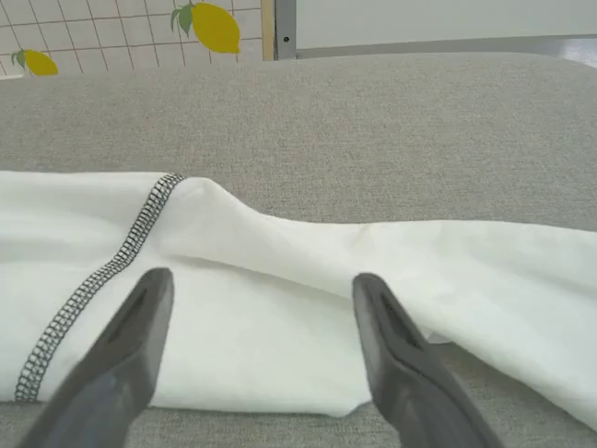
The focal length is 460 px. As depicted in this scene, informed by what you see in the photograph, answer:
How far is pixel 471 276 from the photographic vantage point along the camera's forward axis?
0.193 m

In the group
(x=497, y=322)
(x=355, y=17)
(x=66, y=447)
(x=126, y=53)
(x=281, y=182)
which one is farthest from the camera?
(x=355, y=17)

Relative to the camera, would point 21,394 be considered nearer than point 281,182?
Yes

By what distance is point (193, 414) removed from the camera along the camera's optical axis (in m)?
0.147

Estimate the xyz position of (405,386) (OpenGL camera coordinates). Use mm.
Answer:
(18, -28, -80)

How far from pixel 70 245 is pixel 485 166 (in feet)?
0.714

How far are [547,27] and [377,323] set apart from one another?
1.156 meters

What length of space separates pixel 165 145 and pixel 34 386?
156mm

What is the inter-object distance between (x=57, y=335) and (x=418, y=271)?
14.2 centimetres

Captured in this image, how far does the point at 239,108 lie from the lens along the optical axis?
297mm

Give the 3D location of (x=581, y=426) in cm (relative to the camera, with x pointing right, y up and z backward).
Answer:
(9.8, -7.0, -16.3)

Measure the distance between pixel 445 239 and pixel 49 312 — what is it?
0.164m

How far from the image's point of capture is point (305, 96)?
31.1cm

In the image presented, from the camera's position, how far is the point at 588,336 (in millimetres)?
182

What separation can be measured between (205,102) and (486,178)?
0.587ft

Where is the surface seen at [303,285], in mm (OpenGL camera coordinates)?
(2, -25, -182)

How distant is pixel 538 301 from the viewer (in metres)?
0.189

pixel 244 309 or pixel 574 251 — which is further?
pixel 574 251

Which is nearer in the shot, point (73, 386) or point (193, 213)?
point (73, 386)

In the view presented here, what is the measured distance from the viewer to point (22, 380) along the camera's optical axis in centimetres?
14.9

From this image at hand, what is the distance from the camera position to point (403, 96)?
316 millimetres

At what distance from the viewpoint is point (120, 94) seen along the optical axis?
312mm

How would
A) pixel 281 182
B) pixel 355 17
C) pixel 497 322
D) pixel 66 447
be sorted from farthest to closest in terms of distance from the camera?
pixel 355 17, pixel 281 182, pixel 497 322, pixel 66 447
